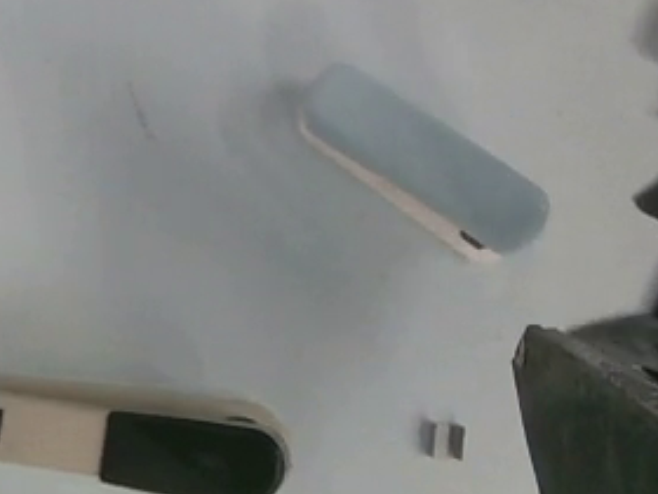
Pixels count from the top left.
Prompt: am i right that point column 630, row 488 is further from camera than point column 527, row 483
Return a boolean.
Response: false

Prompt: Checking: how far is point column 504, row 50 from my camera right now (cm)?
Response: 41.2 cm

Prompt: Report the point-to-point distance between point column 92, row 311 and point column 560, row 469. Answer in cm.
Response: 26.5 cm

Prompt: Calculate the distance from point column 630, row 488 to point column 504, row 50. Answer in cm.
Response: 32.8 cm

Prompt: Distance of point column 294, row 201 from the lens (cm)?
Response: 38.6 cm

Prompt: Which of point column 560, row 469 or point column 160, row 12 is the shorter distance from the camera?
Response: point column 560, row 469

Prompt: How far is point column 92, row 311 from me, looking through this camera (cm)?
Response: 36.5 cm

